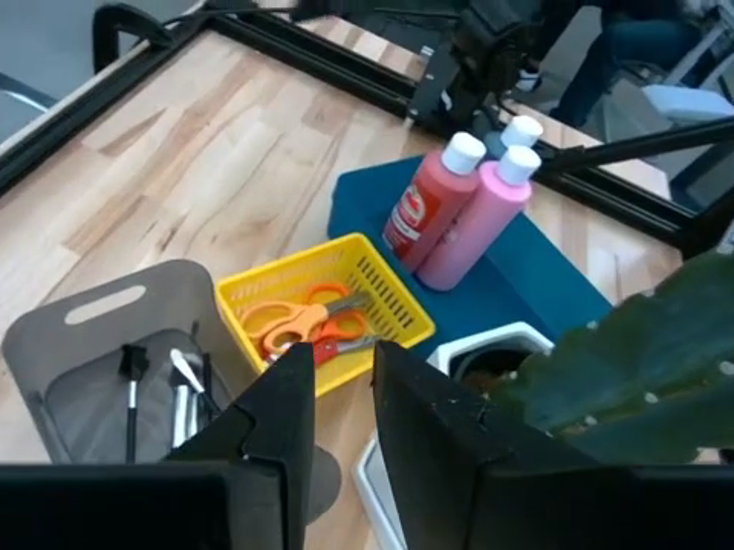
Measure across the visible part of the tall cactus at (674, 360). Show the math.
Real span ≈ 6.8 cm
Endpoints: (635, 295), (726, 446)
Span in pixels = sqrt((726 - 635)^2 + (446 - 295)^2) = 176 px
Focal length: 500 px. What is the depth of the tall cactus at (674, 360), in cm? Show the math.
Depth = focal length * real span / span in pixels = 500 * 6.8 / 176 = 19.3 cm
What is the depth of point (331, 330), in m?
0.426
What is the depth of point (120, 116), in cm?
54.3
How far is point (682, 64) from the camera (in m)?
1.794
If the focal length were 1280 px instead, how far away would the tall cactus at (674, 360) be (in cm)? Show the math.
Depth = focal length * real span / span in pixels = 1280 * 6.8 / 176 = 49.5 cm
